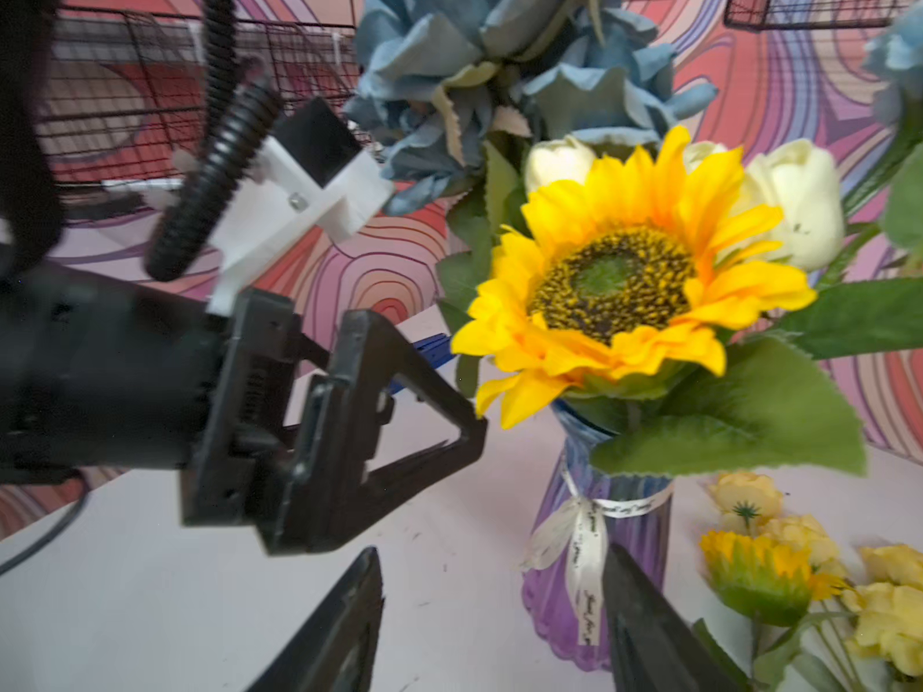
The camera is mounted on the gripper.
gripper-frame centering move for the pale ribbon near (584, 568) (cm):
right by 4.2 / down by 9.0
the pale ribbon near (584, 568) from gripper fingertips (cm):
11.8
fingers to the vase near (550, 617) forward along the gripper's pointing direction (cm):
9.7
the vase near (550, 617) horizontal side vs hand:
right
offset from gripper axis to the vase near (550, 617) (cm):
right by 3.5 / down by 18.5
